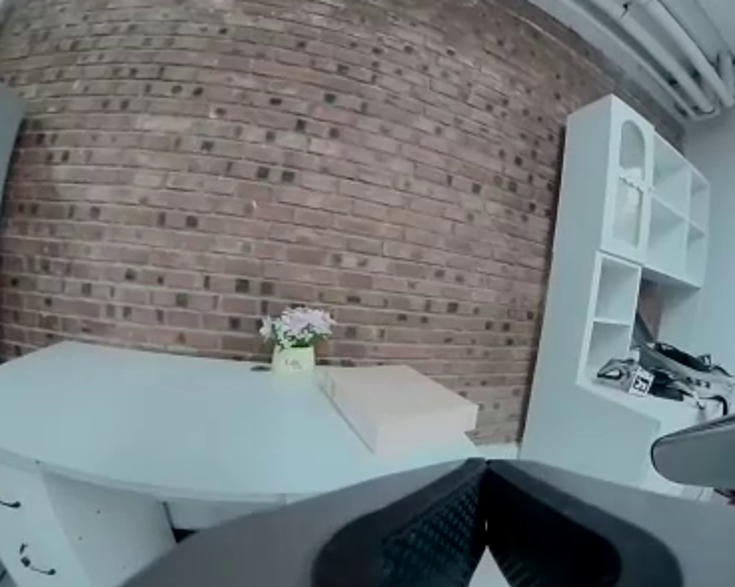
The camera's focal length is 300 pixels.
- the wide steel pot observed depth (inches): Not found.
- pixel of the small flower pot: (298, 332)
